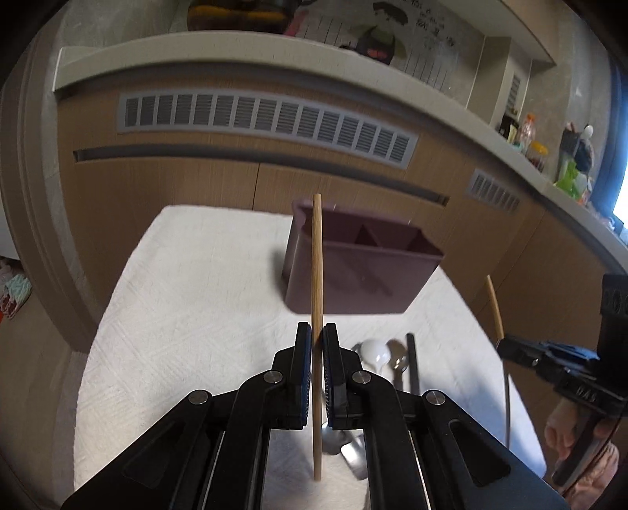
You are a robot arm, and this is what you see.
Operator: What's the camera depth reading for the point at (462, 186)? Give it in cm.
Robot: 49.4 cm.
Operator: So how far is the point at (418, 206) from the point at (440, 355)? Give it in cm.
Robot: 35.7 cm.
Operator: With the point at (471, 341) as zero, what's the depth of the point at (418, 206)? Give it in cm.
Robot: 20.3 cm.
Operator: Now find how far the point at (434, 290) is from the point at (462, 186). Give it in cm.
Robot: 30.0 cm.
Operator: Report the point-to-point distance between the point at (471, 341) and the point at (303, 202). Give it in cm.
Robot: 33.0 cm.
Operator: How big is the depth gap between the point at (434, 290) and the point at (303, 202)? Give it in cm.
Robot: 11.4 cm.
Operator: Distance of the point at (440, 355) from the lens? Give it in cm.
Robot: 27.9 cm.
